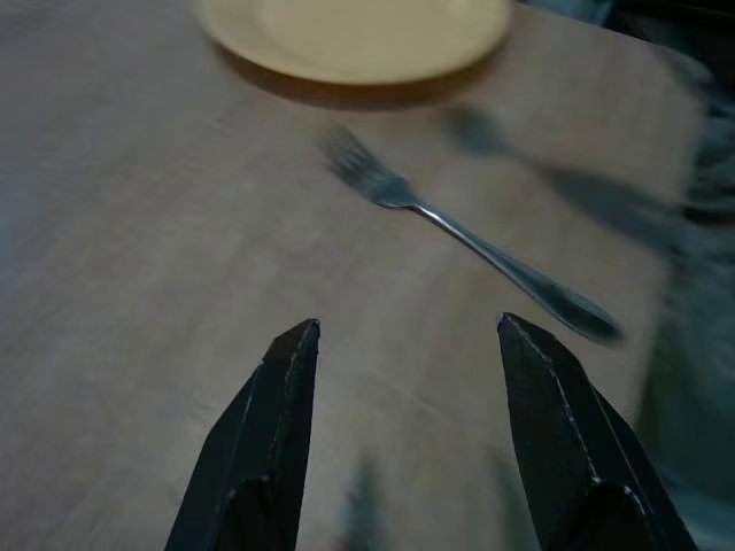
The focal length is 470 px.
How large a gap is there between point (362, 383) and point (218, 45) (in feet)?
0.792

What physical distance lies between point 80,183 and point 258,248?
0.099 m

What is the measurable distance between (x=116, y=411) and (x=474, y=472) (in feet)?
0.425

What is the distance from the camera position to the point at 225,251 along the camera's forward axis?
0.208 metres

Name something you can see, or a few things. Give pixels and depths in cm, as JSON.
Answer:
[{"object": "fork", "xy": [470, 245], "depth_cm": 21.6}]

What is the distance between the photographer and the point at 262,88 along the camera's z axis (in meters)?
0.273

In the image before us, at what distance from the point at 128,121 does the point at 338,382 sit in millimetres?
191

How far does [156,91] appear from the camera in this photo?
0.270 m

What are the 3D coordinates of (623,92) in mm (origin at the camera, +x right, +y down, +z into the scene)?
(155, -114, 288)

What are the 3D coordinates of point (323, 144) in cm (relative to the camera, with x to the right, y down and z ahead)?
(-2.6, -7.0, 24.8)

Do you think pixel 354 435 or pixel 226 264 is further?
pixel 226 264

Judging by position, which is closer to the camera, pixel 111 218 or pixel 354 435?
pixel 354 435

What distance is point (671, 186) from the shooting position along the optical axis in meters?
0.245

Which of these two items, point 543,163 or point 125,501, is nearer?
point 125,501

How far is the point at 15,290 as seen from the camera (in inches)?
7.60

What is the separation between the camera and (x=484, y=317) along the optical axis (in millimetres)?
195

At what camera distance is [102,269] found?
0.658ft

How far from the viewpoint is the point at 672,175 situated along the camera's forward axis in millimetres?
250
